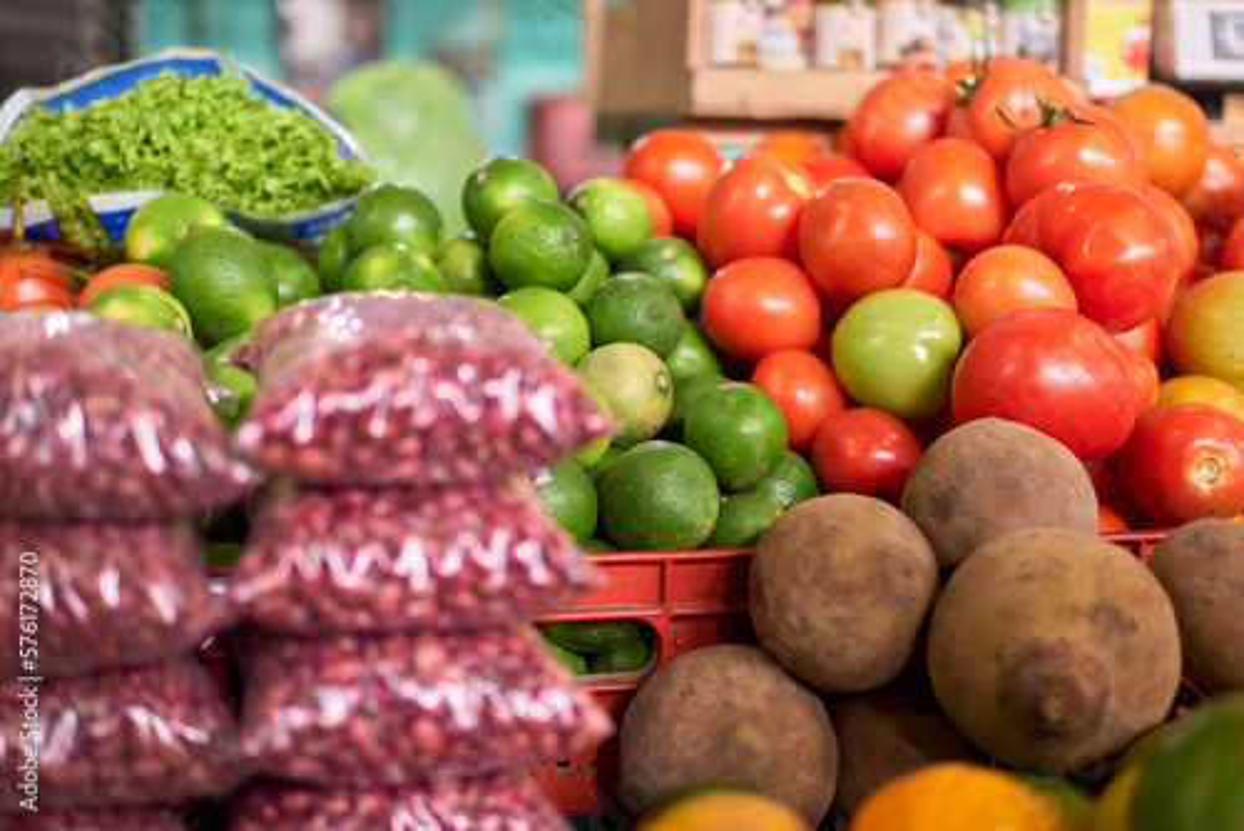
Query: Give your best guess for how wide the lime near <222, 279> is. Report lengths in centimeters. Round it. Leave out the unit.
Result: 5
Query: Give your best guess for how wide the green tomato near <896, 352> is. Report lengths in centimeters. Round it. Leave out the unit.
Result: 7
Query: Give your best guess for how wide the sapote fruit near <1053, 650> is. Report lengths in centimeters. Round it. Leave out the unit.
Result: 9
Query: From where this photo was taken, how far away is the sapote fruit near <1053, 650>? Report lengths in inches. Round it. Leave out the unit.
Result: 21
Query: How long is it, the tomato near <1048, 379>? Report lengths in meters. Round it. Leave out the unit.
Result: 0.08
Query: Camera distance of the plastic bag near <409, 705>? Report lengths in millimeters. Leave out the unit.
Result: 512
